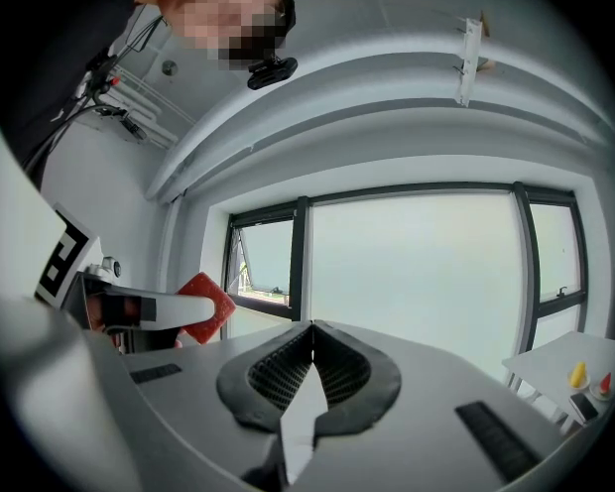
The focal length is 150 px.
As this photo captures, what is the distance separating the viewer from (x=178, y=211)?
1466mm

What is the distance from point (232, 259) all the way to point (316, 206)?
101.0 cm

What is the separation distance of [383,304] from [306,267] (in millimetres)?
568

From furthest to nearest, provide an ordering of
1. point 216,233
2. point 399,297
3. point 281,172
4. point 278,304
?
point 216,233 > point 278,304 > point 281,172 > point 399,297

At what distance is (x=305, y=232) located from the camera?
3.502 ft

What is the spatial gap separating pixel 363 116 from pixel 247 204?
43.69 inches

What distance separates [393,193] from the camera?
88.1 centimetres

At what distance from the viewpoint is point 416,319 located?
2.422 feet

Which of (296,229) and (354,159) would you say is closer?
(354,159)

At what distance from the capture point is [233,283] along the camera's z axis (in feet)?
4.79

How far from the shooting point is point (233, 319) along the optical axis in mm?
1361

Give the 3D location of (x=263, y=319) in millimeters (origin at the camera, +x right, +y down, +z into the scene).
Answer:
(-383, 639, 1201)

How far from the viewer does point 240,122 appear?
701 mm

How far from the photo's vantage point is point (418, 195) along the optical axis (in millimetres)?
836

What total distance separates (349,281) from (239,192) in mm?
1052

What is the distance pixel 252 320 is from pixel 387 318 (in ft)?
3.66

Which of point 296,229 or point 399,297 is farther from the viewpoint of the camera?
point 296,229

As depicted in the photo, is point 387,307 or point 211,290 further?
point 387,307

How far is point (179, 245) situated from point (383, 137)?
2.27 metres

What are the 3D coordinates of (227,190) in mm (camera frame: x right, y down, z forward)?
(-698, -478, 1182)

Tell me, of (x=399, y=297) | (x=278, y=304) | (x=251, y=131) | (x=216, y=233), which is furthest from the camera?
(x=216, y=233)

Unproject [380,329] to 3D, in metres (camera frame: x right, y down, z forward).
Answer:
(0.458, 0.533, 0.821)

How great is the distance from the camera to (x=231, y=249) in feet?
4.79
